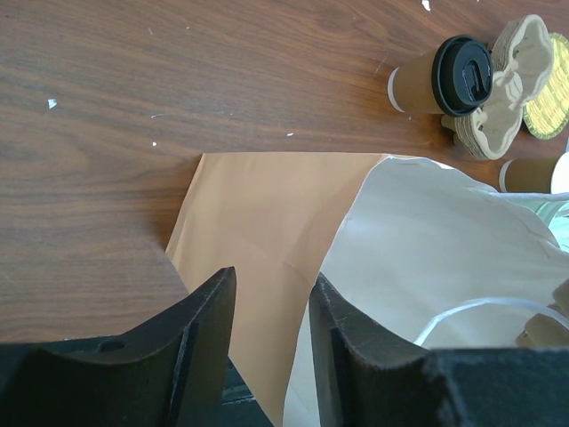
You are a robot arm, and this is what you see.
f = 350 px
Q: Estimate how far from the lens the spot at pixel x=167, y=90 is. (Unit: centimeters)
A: 33.8 cm
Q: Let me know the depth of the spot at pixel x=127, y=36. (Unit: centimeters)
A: 31.4 cm
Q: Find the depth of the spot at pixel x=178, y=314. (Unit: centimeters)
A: 9.2 cm
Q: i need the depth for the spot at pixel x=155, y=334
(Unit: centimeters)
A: 7.8 cm
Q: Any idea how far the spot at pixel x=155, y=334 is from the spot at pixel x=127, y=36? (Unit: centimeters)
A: 32.7 cm
